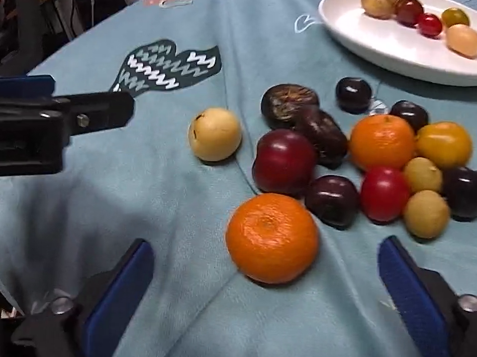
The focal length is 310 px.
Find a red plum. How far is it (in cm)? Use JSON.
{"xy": [284, 163], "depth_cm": 17.6}
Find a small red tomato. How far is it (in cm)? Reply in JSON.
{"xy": [428, 25], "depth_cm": 31.6}
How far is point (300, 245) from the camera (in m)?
0.137
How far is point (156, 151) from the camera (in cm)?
23.5
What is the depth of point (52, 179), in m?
0.222
